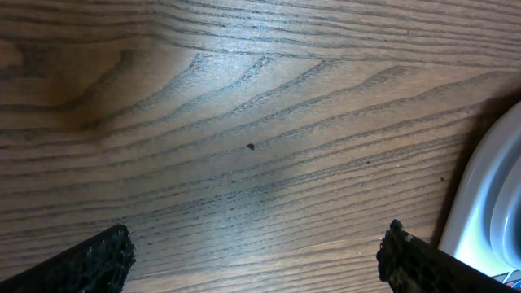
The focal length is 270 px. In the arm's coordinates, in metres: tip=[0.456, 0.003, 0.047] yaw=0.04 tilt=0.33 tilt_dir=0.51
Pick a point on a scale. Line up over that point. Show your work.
Scale: at (482, 233)
Spot straight below the gripper: (231, 179)
Gap right in the image ≈ 0.190 m
Gap up in the image ≈ -0.060 m
Image right, in the arm's axes = (cos(yaw), sin(yaw)) = (cos(0.04), sin(0.04)) = (0.999, 0.040)
Image up, in the arm's axes = (-sin(yaw), cos(yaw)) = (-0.040, 0.999)
Move = gap right · image right + gap up · image up = 0.190 · (0.999, 0.040) + (-0.060) · (-0.040, 0.999) = (0.192, -0.052) m
New position = tip + move = (0.456, 0.003) + (0.192, -0.052) = (0.648, -0.049) m
Length of the move = √(0.192² + (-0.052)²) = 0.199 m
Lined up before moving (within 0.02 m)? 0.199 ≥ 0.02, so no
